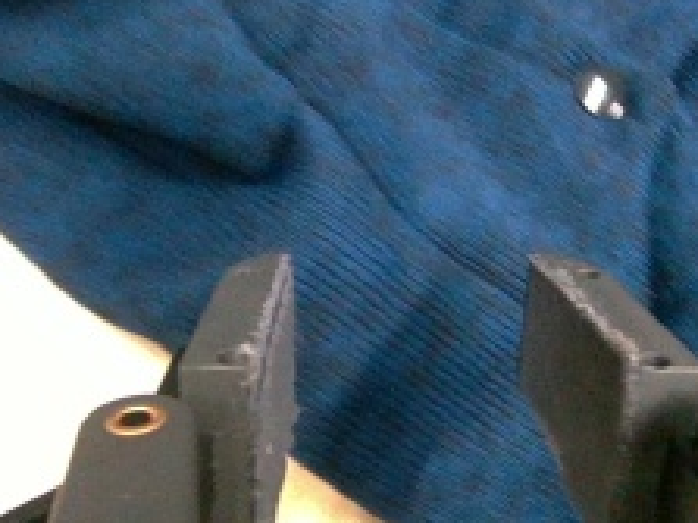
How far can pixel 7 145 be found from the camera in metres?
0.130

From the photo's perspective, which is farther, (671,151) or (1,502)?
(671,151)

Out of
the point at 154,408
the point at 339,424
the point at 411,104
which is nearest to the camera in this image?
the point at 154,408

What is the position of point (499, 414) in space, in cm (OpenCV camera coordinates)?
(2.6, 2.7, 11.9)

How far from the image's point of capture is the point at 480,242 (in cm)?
12.9

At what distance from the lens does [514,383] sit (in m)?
0.120

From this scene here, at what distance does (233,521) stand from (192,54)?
0.283 feet

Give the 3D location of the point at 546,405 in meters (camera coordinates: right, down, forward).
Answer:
(0.027, 0.020, 0.092)

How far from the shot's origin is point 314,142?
0.435ft

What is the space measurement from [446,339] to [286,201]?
0.039 metres

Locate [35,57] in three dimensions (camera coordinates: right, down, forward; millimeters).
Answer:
(-57, -37, 124)

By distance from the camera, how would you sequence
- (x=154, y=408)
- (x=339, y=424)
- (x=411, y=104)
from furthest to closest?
(x=411, y=104) > (x=339, y=424) > (x=154, y=408)

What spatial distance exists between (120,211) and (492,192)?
0.243ft

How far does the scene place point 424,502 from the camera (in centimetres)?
11.3

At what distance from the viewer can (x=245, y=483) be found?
7.3 centimetres

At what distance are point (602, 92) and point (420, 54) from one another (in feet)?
0.147

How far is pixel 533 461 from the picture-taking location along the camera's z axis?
117 mm

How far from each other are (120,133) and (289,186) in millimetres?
35

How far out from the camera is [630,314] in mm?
81

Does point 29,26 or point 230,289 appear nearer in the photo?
point 230,289

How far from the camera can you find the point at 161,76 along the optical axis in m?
0.122

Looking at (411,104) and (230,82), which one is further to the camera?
(411,104)

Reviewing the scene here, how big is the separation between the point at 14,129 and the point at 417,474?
0.099 meters
